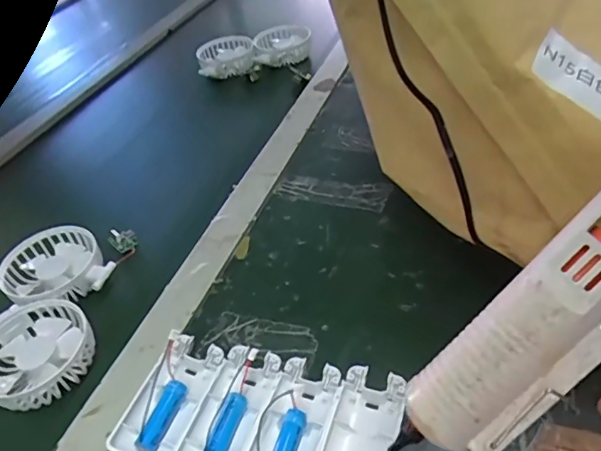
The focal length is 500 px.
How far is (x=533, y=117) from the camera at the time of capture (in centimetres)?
29.8

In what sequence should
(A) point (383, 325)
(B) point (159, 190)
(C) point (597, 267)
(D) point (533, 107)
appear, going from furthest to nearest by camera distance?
1. (B) point (159, 190)
2. (A) point (383, 325)
3. (D) point (533, 107)
4. (C) point (597, 267)

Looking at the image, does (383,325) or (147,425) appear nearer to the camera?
(147,425)

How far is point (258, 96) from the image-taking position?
2.496 feet

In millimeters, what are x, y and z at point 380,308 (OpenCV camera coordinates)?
(66, 68, 414)

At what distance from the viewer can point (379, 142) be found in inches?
16.36

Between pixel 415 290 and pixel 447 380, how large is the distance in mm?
191

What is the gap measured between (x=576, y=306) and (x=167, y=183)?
0.699 m

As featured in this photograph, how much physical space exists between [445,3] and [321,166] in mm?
296

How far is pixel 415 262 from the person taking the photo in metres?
0.443

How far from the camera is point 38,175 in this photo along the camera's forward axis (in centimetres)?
91.2

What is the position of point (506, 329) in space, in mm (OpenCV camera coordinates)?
(92, 47, 225)

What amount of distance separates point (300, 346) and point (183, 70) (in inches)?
28.21

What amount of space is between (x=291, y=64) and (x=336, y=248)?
0.403 metres

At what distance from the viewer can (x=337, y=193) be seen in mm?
524

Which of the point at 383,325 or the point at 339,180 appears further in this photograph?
the point at 339,180

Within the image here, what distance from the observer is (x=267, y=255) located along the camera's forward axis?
47.2 cm

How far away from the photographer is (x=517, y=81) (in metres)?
0.288

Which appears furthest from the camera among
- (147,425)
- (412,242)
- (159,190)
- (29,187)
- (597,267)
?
(29,187)

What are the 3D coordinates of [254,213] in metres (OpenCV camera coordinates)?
(-0.048, -0.013, 0.523)

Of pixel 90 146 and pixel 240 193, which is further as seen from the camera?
pixel 90 146

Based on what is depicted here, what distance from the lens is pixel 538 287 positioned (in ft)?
0.730

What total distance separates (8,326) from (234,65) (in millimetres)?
493
